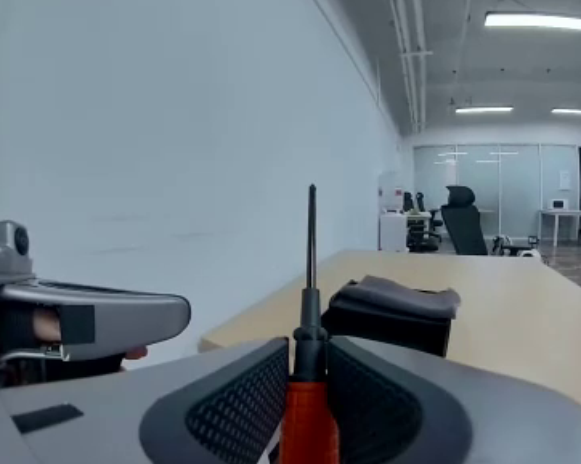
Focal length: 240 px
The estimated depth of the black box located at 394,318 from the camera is 42.8 cm.
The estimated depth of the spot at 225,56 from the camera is 56.6 cm.
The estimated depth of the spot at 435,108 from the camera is 357.0 cm.
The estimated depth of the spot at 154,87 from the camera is 42.6 cm.
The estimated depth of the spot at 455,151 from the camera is 353.4 cm.
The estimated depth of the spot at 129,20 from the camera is 33.9 cm.
